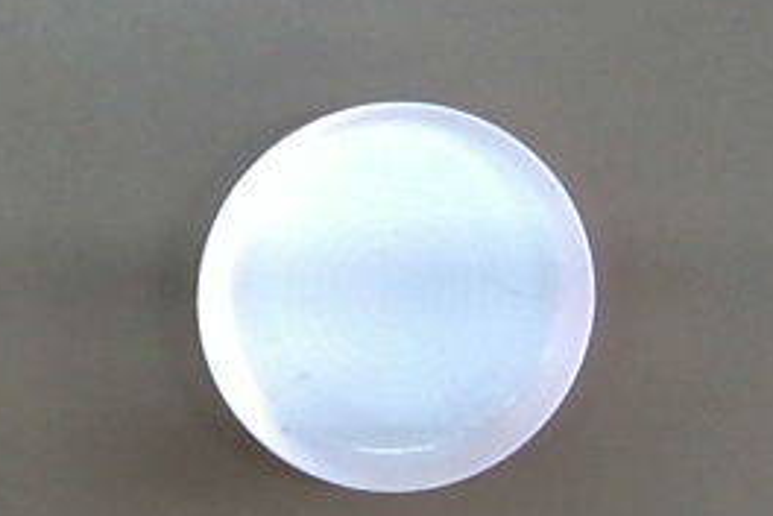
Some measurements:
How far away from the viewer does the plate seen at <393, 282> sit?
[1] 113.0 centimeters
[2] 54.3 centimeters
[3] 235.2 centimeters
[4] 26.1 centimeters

2

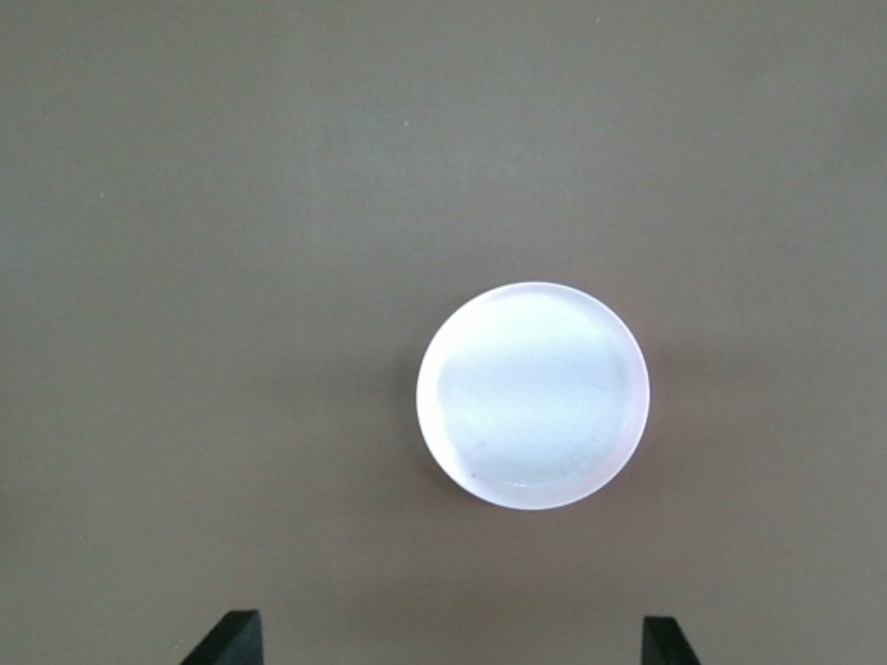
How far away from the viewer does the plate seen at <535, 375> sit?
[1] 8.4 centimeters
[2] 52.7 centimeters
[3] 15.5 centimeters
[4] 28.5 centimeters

2

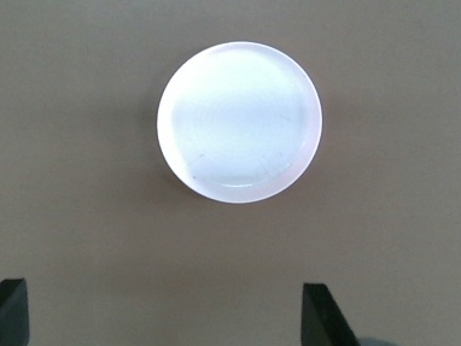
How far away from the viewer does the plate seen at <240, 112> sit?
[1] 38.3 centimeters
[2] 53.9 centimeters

2

